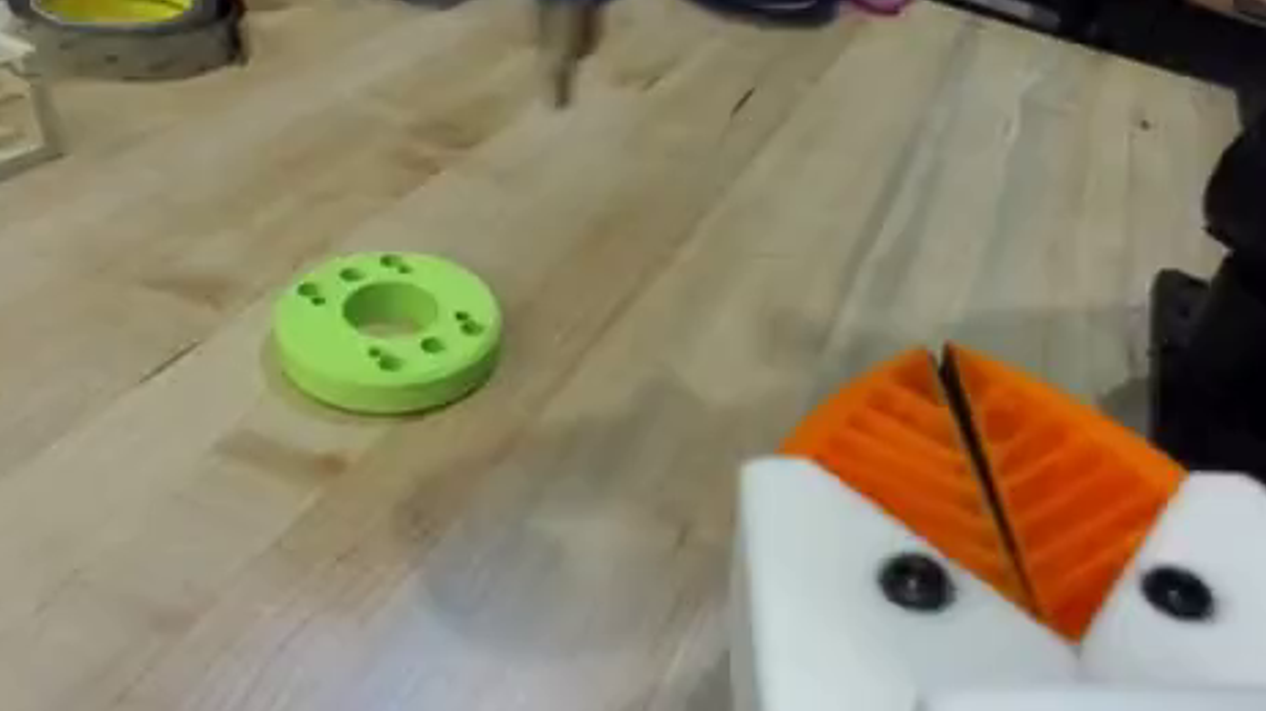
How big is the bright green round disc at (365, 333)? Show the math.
Physical span ≈ 8.4 cm
Opposite edges: (277, 333), (499, 333)
Span in pixels = 499 - 277 = 222 px
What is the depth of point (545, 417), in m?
0.40
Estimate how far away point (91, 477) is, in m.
0.34
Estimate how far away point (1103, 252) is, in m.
0.59
